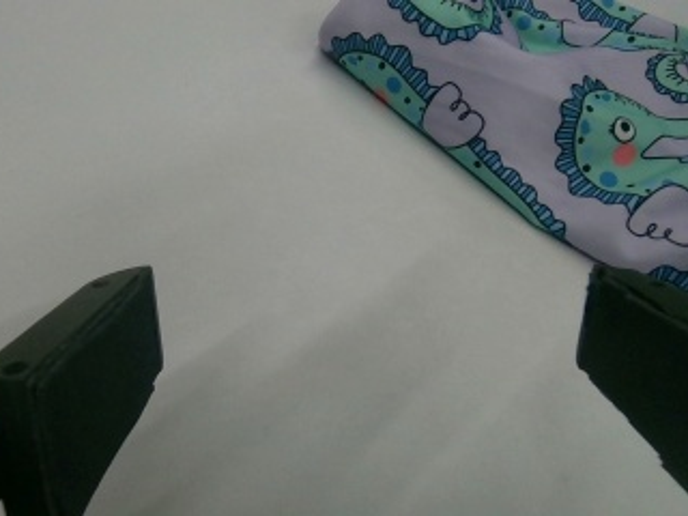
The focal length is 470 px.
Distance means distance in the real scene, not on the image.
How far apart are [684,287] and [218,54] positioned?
0.623ft

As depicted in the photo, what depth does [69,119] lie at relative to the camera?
0.155m

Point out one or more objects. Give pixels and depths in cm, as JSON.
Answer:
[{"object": "cloth", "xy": [607, 119], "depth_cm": 16.8}]

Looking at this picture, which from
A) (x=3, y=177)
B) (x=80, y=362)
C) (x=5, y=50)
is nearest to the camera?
(x=80, y=362)

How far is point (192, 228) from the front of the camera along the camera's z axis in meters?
0.141

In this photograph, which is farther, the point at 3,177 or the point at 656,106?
the point at 656,106

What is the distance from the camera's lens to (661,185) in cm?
16.2

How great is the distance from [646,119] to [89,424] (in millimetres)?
192

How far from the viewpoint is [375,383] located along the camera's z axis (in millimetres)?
127

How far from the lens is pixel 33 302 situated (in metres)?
0.118

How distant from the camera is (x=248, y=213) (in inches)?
5.86

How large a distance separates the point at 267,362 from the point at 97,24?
160 mm

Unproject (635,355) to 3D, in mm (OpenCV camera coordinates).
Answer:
(45, 15, 74)

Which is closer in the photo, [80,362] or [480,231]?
[80,362]

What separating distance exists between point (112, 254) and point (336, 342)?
0.069 meters

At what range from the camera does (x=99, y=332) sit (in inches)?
2.80

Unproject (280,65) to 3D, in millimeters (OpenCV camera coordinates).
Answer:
(-27, -81, 194)

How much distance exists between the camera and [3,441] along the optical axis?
0.058 meters
